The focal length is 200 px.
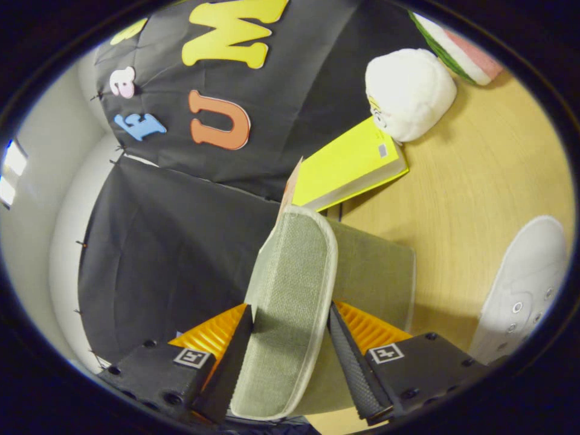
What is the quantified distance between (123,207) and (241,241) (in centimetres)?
81.4

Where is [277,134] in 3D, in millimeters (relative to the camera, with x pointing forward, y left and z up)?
(672, 46, 360)

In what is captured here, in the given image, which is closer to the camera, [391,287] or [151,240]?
[391,287]

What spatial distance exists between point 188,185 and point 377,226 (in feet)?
3.30

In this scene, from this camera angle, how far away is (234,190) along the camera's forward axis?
101.6 cm

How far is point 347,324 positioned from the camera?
0.10 metres

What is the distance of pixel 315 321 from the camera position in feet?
0.38

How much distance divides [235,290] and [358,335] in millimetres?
1024

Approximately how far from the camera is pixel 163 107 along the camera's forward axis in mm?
593

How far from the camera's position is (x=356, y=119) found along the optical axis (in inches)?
20.91

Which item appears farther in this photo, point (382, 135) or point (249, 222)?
point (249, 222)

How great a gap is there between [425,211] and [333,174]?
0.652ft

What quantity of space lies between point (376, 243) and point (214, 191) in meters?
0.98

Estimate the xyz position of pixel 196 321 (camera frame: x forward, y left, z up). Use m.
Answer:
(0.874, 0.542, -0.684)

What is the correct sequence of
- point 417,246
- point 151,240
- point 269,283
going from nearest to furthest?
point 269,283 < point 417,246 < point 151,240

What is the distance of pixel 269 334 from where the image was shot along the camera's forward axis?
108 mm

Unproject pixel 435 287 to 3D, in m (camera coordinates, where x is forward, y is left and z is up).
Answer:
(0.149, -0.156, -0.084)

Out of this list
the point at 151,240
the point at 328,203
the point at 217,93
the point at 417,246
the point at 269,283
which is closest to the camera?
the point at 269,283

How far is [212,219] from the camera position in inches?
38.72

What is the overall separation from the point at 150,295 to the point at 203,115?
1106mm

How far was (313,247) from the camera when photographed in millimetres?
136

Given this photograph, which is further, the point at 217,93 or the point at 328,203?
the point at 217,93

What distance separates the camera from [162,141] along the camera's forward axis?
79.5 centimetres
